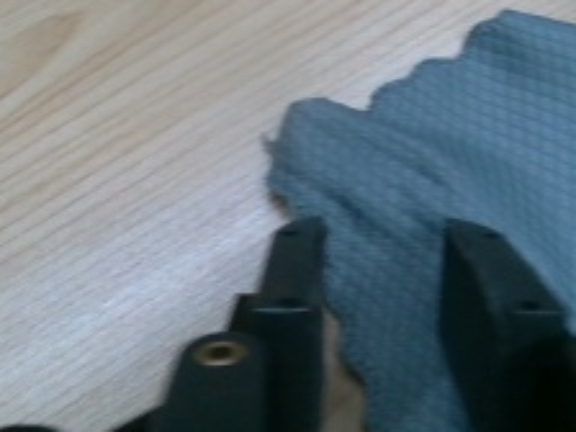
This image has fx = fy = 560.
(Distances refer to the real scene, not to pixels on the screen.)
Tell me how far it is between the point at column 515, row 423 and the point at column 333, row 106. No need to be exact. Approximately 3 inches.
Tell me if the point at column 153, row 397 is farther away than the point at column 474, row 358. Yes.
For this image, determine the depth of the point at column 510, row 57. No need to be exact. Approximately 4 inches.
Compared with the point at column 556, row 68, is the point at column 515, row 423 farther from the camera? No.
How far off is the point at column 168, row 351 from whoever took this picture? No need to be exact. Approximately 4 inches.
Distance from camera to the point at column 333, row 106: does it exceed 10 inches? No.
